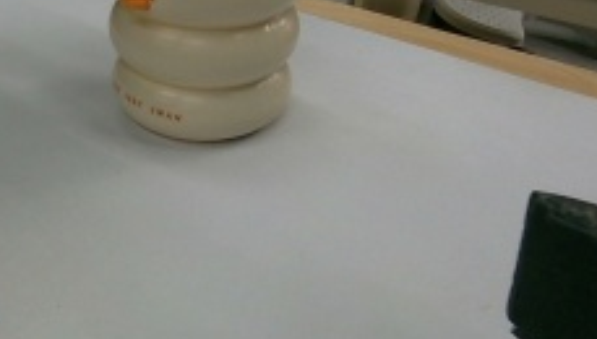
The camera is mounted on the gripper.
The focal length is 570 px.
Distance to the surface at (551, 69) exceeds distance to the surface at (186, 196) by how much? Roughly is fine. 20 cm
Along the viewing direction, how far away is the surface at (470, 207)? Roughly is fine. 29 cm
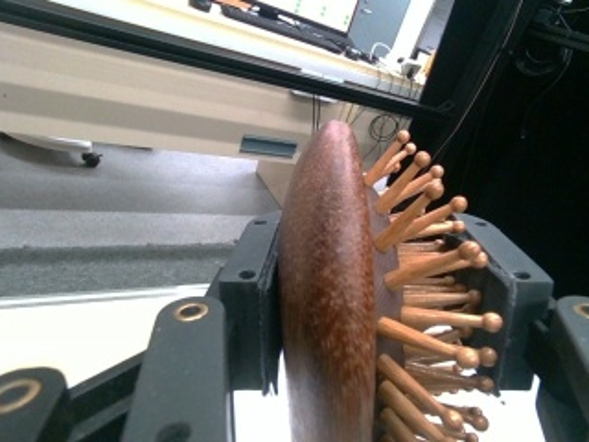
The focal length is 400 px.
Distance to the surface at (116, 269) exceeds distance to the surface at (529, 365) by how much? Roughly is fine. 117 cm
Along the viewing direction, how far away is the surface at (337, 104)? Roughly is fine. 143 cm
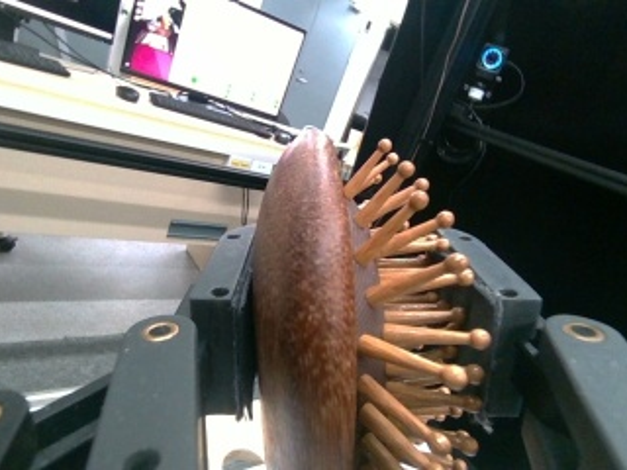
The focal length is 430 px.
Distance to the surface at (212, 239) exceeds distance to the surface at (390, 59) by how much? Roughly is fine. 31 cm
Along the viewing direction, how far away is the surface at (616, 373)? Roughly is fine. 6 cm
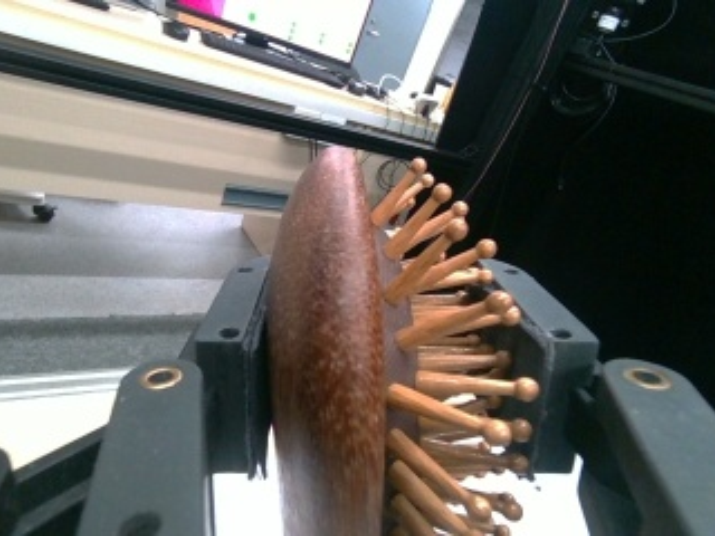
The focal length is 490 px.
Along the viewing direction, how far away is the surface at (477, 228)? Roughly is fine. 140 cm
